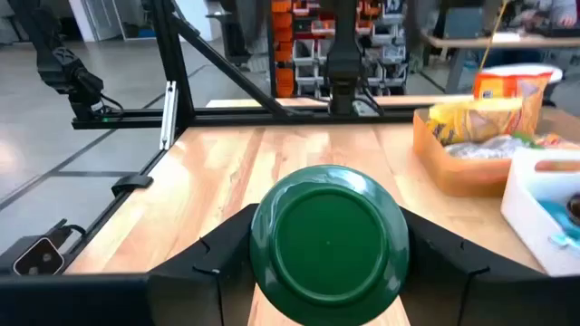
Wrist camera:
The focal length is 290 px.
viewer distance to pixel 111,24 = 4.852 meters.
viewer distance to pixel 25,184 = 2.029 meters.
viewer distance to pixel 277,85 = 2.598 meters.
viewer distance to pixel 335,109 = 0.656 meters.
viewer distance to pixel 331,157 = 0.537 meters.
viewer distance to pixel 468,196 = 0.418 meters.
